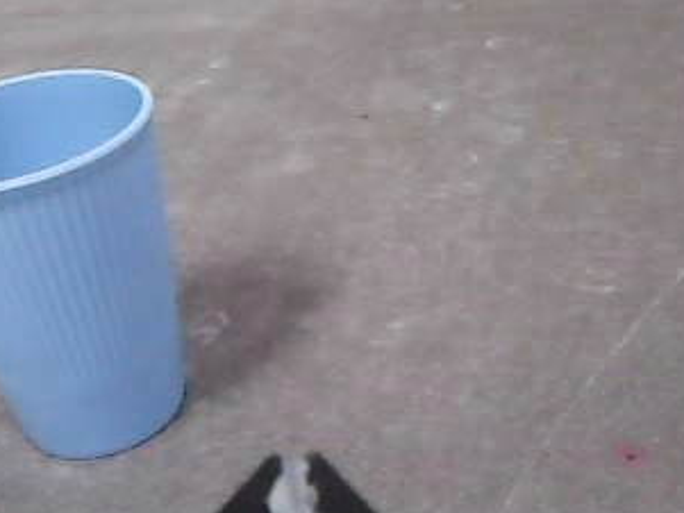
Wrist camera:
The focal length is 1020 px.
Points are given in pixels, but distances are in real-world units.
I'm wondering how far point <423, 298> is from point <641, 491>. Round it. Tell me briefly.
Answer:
About 12 cm.
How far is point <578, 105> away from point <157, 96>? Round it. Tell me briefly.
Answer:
I get 24 cm.
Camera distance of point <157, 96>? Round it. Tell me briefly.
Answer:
Close to 59 cm.
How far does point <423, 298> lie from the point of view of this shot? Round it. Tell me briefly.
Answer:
About 38 cm from the camera.
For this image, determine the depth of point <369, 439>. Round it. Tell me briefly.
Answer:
I'd estimate 32 cm.
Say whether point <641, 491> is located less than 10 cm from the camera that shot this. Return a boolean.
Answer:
False
